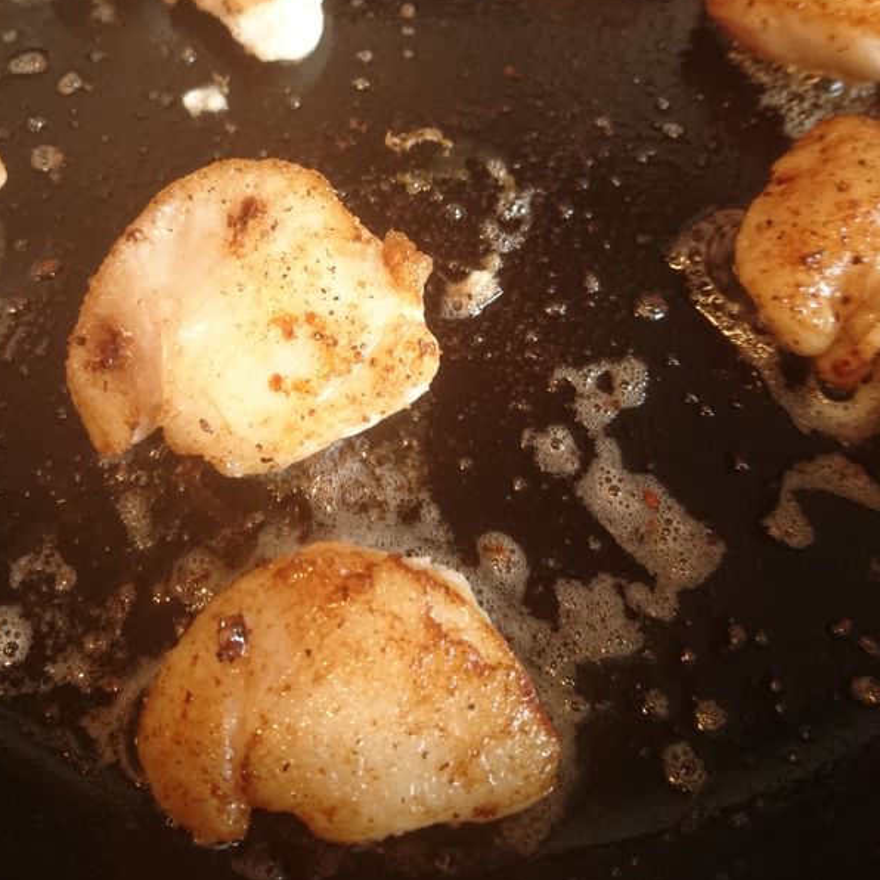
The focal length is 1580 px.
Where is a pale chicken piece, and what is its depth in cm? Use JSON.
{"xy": [344, 703], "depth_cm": 27.3}
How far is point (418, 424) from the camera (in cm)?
31.8
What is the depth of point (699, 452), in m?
0.314
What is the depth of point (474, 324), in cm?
33.0
